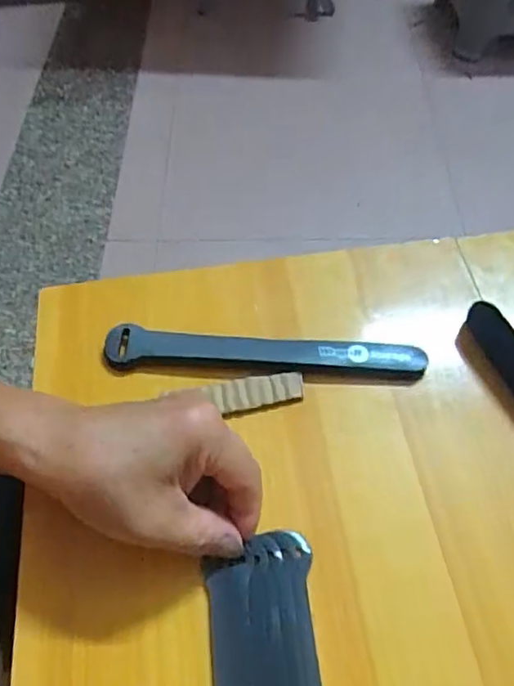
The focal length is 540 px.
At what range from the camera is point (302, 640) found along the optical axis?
0.262m

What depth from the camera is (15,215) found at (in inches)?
44.48

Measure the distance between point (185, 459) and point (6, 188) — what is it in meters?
1.129

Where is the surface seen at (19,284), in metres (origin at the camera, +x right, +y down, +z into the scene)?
(-0.449, -0.111, 1.036)

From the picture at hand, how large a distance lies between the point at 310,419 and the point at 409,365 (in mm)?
70

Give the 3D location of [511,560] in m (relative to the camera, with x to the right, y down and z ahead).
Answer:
(0.134, 0.115, 0.283)

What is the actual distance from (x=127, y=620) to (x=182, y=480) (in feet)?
0.280

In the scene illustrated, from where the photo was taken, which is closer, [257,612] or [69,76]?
[257,612]

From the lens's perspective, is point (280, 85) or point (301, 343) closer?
point (301, 343)

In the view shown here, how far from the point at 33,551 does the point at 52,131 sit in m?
1.281

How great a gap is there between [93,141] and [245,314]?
1067 mm

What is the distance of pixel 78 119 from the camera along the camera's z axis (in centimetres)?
131.1

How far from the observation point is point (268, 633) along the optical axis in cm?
26.3

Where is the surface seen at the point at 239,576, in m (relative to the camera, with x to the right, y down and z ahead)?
(-0.009, 0.117, 0.271)

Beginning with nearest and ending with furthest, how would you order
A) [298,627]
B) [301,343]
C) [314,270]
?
[298,627] → [301,343] → [314,270]

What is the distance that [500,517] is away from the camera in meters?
0.294

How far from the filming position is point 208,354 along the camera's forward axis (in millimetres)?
338

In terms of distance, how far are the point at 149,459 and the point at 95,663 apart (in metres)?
0.114

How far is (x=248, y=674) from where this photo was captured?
0.839 ft

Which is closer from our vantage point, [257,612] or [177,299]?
[257,612]

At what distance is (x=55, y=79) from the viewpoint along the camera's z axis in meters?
1.393

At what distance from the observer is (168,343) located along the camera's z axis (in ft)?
1.131

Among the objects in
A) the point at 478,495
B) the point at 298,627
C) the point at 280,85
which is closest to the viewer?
the point at 298,627
